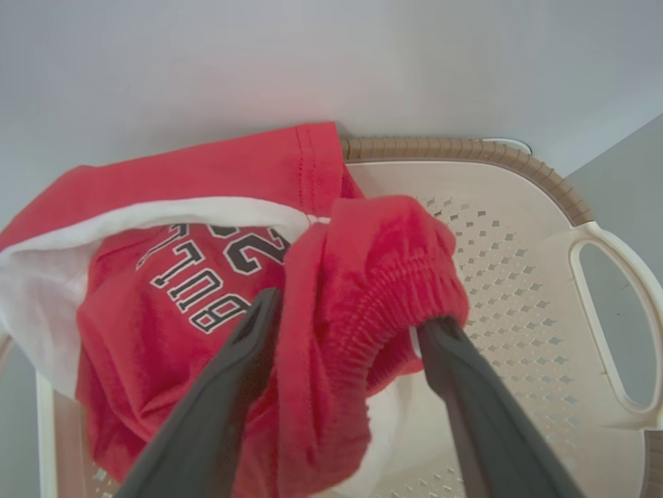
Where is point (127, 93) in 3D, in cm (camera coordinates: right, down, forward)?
(-10.3, -7.8, 17.7)

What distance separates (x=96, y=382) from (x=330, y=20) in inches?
7.86

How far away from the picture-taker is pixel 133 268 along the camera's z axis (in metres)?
0.164

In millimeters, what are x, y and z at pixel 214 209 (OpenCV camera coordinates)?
(-52, -17, 156)

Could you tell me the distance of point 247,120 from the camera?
0.205 m

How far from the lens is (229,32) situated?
5.94 inches

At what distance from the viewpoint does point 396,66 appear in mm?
180

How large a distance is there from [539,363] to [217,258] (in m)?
0.200

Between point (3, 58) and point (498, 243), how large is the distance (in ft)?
0.914

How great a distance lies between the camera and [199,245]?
0.550 ft

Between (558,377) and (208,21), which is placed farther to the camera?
(558,377)

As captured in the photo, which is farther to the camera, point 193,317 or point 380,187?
point 380,187

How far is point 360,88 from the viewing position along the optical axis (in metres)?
0.192

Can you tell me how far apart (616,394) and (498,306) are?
8.3 centimetres

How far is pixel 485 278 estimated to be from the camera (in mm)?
237

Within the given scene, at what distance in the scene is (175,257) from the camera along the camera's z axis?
166 millimetres

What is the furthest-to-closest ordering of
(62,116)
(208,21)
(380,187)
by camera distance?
1. (380,187)
2. (62,116)
3. (208,21)
